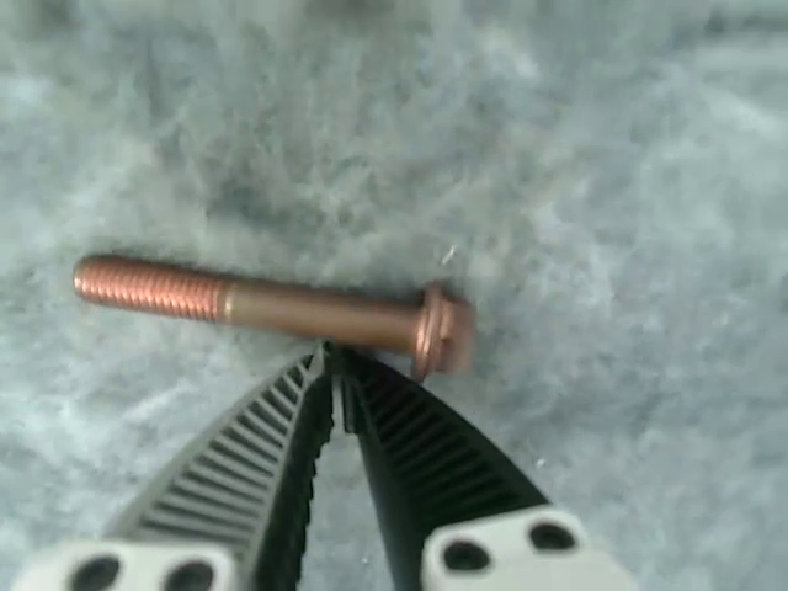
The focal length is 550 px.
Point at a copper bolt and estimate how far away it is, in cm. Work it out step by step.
Location: (272, 308)
Edges: (91, 302), (473, 334)
Span in the image = sqrt((473 - 91)**2 + (334 - 302)**2) = 383 px
Actual span ~ 8.0 cm
Depth = focal length * actual span / span in the image = 550 * 8.0 / 383 = 11.5 cm
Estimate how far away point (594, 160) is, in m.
0.109
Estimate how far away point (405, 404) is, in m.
0.107
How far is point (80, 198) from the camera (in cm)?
10.9
